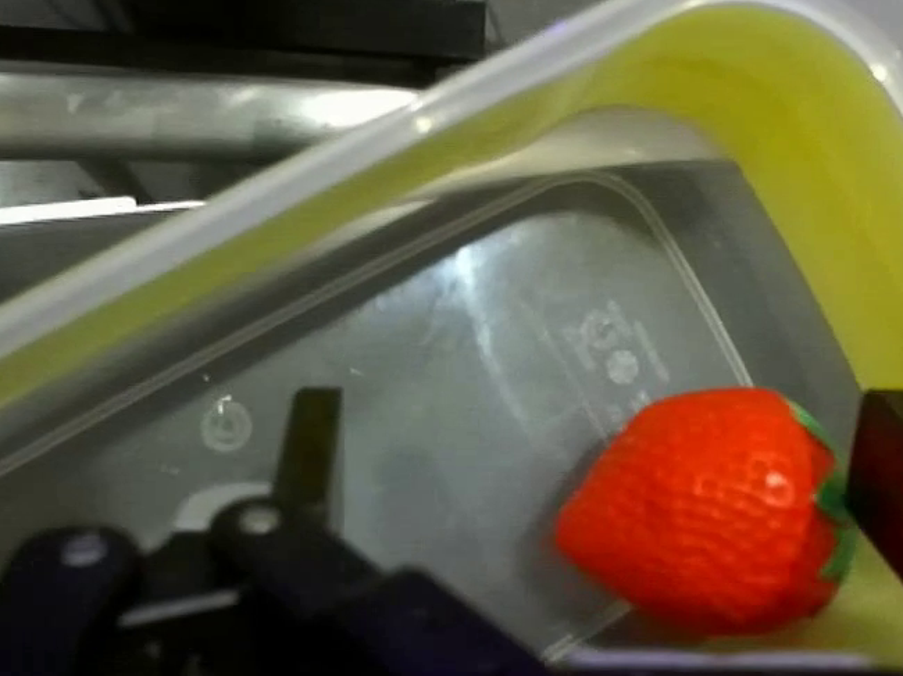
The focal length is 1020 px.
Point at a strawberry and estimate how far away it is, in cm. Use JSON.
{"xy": [705, 519], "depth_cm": 16.4}
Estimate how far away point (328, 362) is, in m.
0.196
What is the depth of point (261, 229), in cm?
15.4
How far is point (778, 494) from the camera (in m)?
0.162
